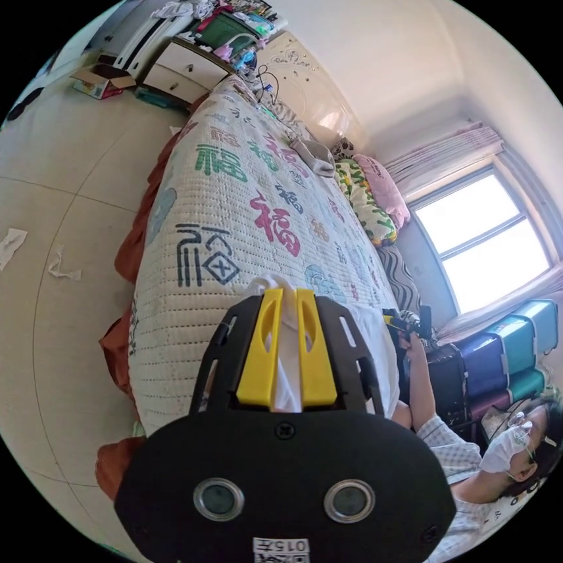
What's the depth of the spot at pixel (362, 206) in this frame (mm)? 1502 mm
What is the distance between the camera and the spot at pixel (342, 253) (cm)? 53.8 cm
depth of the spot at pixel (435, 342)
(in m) 1.220 m
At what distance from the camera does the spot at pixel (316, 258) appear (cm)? 38.5 cm
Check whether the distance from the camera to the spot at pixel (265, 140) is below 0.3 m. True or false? False
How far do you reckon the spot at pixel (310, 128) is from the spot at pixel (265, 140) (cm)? 170.4 cm
